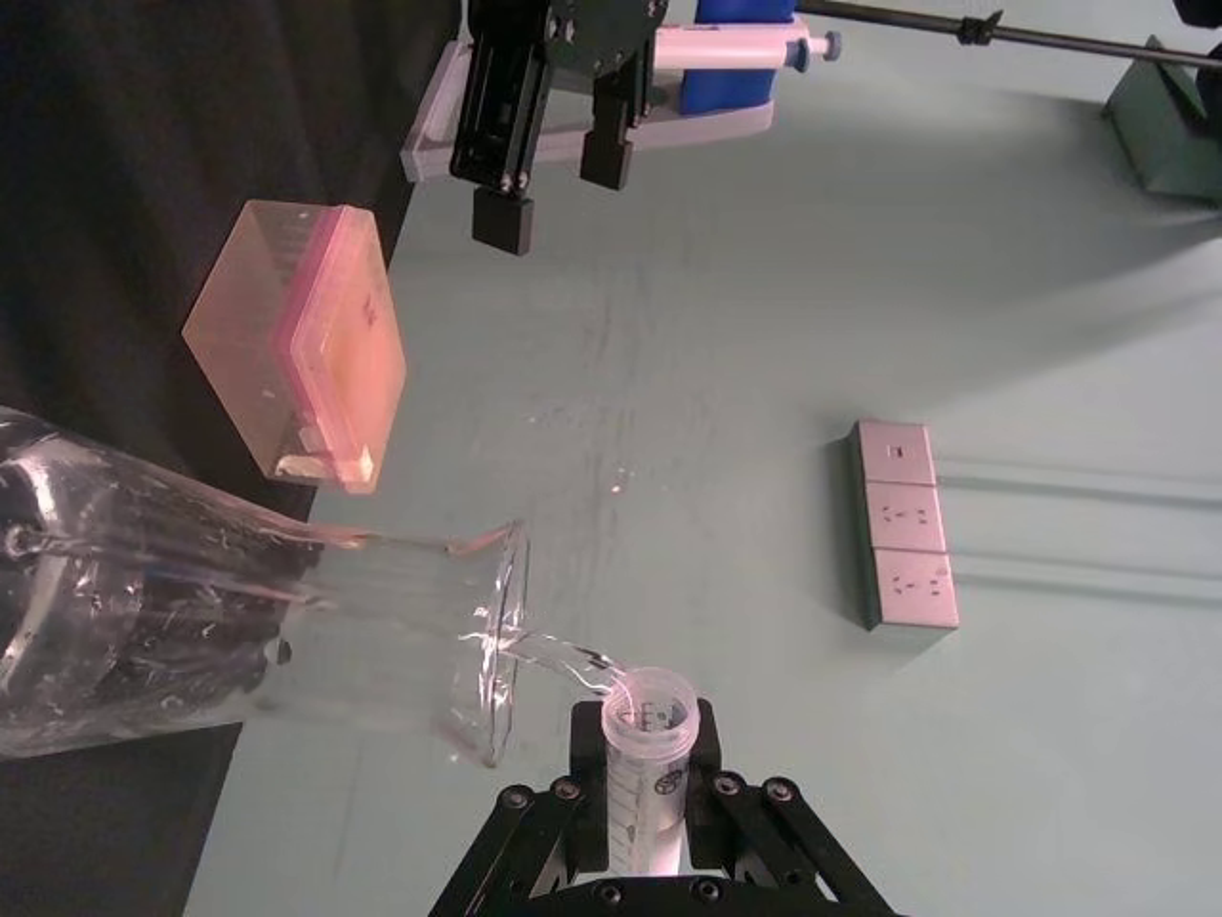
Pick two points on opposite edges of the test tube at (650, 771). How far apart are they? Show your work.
True span ≈ 1.5 cm
Endpoints: (608, 771), (686, 771)
Span in pixels = 686 − 608 = 78 px
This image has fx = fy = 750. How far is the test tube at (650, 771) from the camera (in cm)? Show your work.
Depth = focal length × true span / span in pixels = 750 × 1.5 / 78 = 14.4 cm
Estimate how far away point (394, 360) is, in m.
0.40
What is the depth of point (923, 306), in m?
1.06
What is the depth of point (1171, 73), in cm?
123.2
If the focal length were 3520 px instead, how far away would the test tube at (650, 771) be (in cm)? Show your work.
Depth = focal length × true span / span in pixels = 3520 × 1.5 / 78 = 67.7 cm
